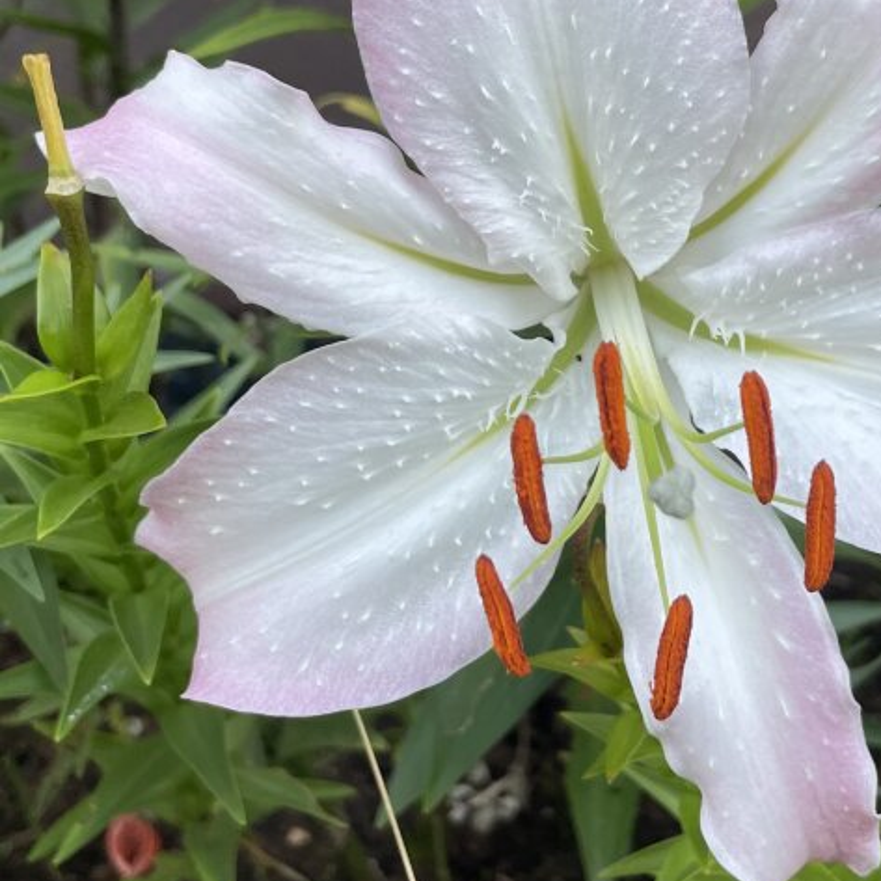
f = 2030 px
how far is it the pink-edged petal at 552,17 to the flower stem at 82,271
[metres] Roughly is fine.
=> 0.09 metres
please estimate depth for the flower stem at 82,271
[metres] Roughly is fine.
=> 0.34 metres
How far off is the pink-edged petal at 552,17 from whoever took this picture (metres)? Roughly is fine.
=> 0.33 metres
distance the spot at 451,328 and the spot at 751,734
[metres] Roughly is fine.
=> 0.09 metres
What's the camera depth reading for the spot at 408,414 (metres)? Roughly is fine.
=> 0.35 metres
